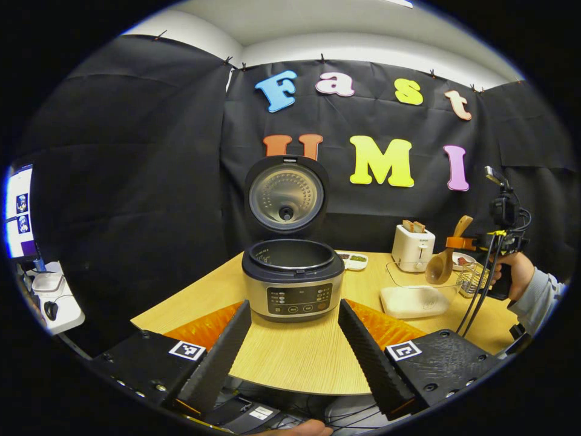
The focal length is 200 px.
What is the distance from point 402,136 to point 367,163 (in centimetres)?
28.6

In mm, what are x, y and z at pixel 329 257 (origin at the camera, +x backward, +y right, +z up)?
(-431, 90, -104)

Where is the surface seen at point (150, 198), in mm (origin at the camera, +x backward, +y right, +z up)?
(-683, -622, 96)

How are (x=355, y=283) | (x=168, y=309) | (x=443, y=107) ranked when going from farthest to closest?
1. (x=443, y=107)
2. (x=355, y=283)
3. (x=168, y=309)

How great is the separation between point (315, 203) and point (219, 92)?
1.025m

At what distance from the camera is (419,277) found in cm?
54.4

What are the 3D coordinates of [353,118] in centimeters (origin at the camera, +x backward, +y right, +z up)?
(-87.5, 33.2, 61.6)

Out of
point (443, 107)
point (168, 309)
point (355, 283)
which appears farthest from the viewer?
point (443, 107)

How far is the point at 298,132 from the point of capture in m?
0.948

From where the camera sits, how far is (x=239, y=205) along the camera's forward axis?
1061 millimetres

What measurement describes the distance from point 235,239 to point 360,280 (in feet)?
2.498

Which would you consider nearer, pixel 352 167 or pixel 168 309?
pixel 168 309

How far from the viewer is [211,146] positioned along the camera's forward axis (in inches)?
36.33

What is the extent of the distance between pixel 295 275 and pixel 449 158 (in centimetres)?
106.3

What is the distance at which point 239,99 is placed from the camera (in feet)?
3.146

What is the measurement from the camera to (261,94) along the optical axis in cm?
95.4

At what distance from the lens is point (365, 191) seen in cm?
91.0

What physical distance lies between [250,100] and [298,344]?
131.3 cm

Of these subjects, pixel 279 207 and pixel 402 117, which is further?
pixel 402 117

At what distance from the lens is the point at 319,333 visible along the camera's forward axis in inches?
12.83

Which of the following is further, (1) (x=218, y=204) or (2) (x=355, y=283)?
(1) (x=218, y=204)

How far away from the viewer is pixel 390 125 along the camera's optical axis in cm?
83.4

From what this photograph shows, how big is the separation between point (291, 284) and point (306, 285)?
1.12 inches
